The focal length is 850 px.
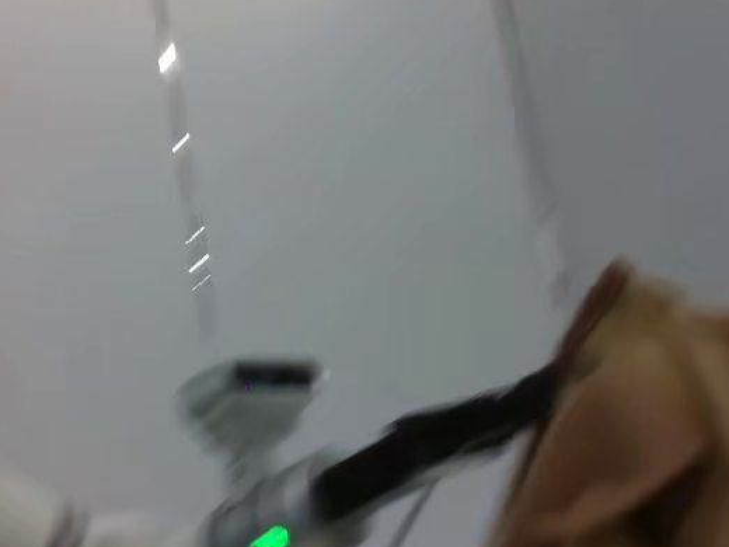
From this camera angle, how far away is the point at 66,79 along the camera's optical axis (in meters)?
0.87

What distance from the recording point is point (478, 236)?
987 millimetres

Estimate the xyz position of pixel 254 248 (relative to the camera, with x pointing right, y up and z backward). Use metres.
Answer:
(-0.118, 0.026, -0.906)

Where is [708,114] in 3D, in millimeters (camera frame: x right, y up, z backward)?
(292, 135, -733)

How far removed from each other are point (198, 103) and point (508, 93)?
0.37 m

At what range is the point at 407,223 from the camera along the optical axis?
96.4cm

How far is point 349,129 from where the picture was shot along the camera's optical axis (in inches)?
37.77

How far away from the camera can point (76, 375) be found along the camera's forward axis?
2.720 feet

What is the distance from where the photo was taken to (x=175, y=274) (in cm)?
87.5

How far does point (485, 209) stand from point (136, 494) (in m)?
0.49

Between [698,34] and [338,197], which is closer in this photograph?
[698,34]

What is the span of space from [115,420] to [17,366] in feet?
0.35

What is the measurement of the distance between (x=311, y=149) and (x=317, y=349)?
0.732 ft

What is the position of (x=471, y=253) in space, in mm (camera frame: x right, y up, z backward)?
(124, 24, -981)

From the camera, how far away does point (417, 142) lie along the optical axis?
0.98 m

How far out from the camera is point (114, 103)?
87.9 centimetres

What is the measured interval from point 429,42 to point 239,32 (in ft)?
0.74

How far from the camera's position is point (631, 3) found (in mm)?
800

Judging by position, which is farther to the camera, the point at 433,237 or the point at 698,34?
the point at 433,237

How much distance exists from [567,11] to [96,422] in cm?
63.1
